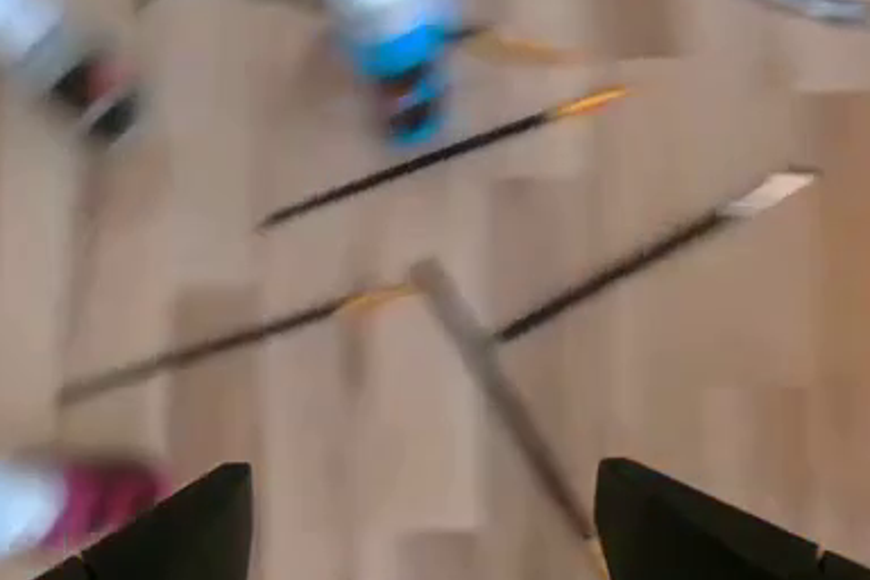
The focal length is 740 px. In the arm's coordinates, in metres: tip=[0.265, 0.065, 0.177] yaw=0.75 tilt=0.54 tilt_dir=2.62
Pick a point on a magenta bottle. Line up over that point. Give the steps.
Magenta bottle: at (48, 508)
Spot straight below the gripper: (477, 479)
Offset right in the image: about -0.137 m
Offset up in the image: about -0.011 m
Image right, in the arm's axes = (cos(yaw), sin(yaw)) = (cos(0.75), sin(0.75)) = (0.732, 0.682)
Image up, in the arm's axes = (-sin(yaw), cos(yaw)) = (-0.682, 0.732)
Move = offset right * image right + offset up * image up = -0.137 * (0.732, 0.682) + (-0.011) * (-0.682, 0.732) = (-0.093, -0.101) m
Goal = tip + move = (0.265, 0.065) + (-0.093, -0.101) = (0.172, -0.036) m
Length of the move = sqrt((-0.093)^2 + (-0.101)^2) = 0.137 m
Lined up to begin with (within 0.02 m)? 0.137 >= 0.02, so no
